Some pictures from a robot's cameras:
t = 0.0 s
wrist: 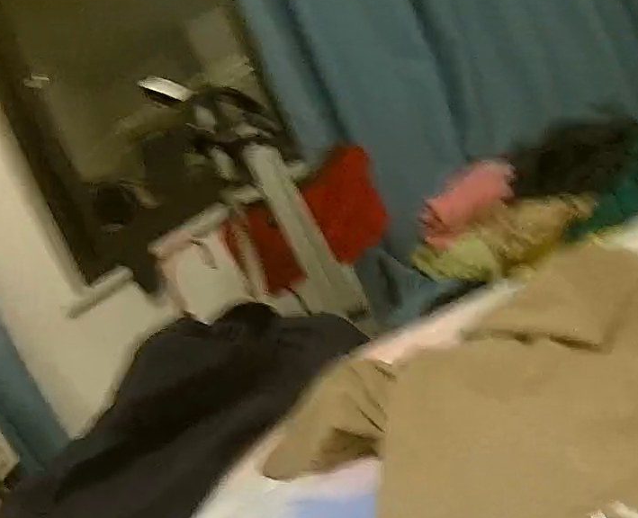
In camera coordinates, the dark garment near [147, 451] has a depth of 0.58 metres.
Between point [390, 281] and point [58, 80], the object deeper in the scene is point [58, 80].
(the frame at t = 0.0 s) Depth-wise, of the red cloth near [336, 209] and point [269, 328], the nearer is point [269, 328].
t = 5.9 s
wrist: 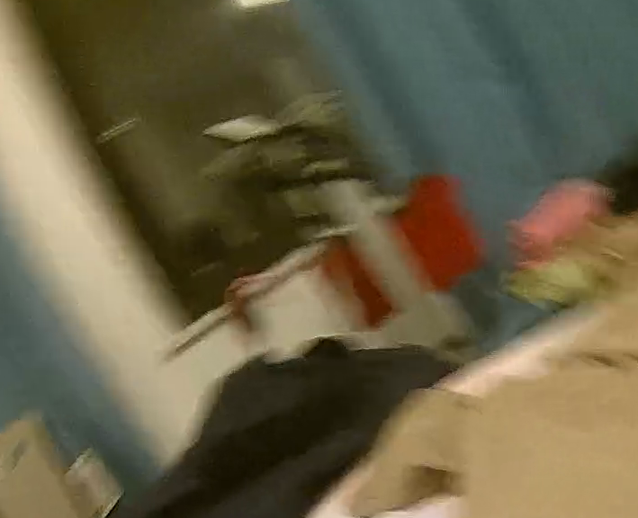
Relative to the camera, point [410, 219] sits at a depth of 1.34 metres.
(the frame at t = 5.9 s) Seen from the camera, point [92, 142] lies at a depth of 1.99 metres.
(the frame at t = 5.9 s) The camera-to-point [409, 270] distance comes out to 1.31 metres.
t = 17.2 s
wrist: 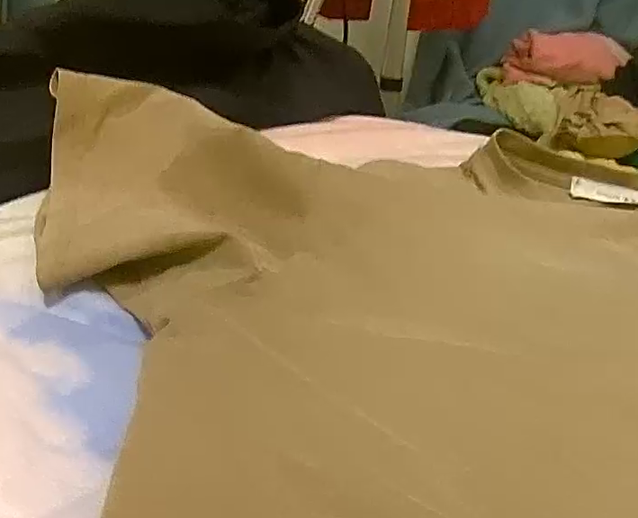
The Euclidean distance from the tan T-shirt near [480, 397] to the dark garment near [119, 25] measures 0.34 metres.
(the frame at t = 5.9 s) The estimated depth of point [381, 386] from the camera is 0.66 metres.
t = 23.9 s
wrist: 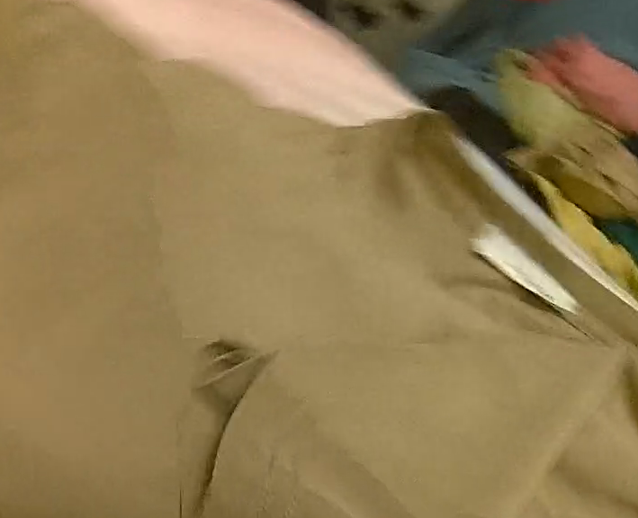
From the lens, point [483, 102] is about 1.04 metres away.
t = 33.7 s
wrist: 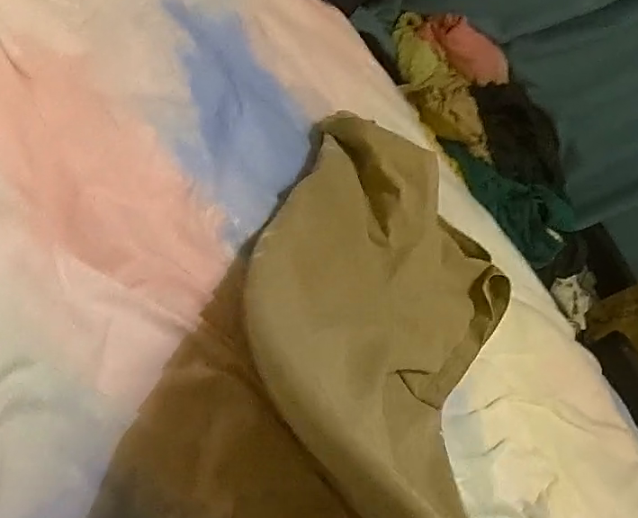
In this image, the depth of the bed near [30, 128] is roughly 0.37 metres.
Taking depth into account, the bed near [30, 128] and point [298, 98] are 0.32 metres apart.
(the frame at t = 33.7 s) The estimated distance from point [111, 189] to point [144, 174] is 0.04 metres.
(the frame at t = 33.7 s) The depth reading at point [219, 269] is 0.44 metres.
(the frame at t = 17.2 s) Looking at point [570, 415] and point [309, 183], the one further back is point [309, 183].
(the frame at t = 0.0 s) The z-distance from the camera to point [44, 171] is 1.90 metres.
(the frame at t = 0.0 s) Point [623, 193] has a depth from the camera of 1.23 metres.
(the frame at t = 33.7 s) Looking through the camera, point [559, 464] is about 0.74 metres away.
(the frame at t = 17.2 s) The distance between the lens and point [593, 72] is 1.22 metres.
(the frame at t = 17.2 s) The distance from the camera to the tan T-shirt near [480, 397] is 0.25 metres.
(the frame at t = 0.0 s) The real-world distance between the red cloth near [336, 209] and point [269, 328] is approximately 0.72 metres.
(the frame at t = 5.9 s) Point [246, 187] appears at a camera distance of 1.94 metres.
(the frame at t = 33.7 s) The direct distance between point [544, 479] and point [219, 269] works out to 0.46 metres.
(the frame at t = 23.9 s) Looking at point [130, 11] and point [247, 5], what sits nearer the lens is point [130, 11].
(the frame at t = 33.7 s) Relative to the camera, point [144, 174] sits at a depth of 0.43 metres.
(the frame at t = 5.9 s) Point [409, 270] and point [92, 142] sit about 1.18 metres from each other.
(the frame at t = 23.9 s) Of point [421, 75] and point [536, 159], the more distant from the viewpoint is point [421, 75].
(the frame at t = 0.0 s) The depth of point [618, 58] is 1.66 metres.
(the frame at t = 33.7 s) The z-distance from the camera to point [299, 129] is 0.62 metres.
